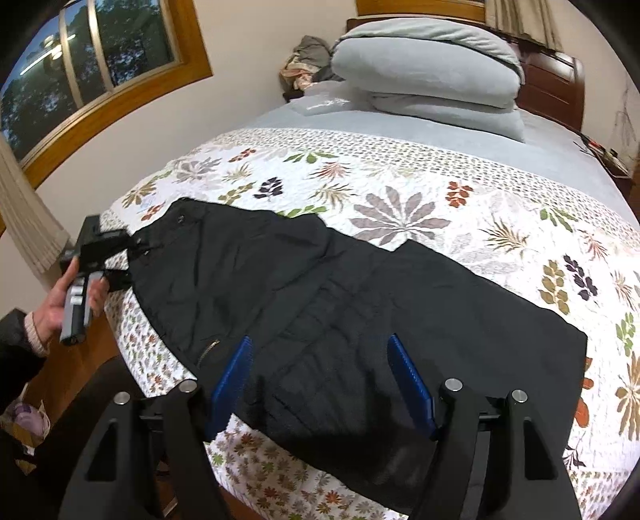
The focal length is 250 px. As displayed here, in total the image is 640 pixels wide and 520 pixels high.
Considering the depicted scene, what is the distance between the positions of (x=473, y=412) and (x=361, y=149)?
64.9 cm

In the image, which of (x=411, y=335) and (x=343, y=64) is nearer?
(x=411, y=335)

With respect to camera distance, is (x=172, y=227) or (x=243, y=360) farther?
(x=172, y=227)

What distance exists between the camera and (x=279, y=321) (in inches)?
8.81

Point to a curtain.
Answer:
[28, 224]

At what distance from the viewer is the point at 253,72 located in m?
1.33

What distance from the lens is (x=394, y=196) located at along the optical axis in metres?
0.42

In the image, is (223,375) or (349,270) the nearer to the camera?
(223,375)

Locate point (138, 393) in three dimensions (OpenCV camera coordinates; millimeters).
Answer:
(-243, 162, 233)

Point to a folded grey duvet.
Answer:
[432, 72]

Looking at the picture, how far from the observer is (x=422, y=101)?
2.205 feet

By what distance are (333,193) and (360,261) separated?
0.827 feet

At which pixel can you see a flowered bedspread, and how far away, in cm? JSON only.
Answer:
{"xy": [400, 180], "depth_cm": 46.0}

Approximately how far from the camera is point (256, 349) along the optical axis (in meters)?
0.21

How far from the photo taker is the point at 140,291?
11.50 inches

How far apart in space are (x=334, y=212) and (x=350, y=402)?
31.5cm

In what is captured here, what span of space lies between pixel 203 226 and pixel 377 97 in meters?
0.88

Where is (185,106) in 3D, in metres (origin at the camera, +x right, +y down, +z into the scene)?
(-0.821, -1.025, 1.083)

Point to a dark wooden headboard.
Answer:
(552, 80)

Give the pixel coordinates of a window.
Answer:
(80, 60)

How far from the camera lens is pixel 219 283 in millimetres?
284

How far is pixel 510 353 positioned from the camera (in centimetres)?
14.9
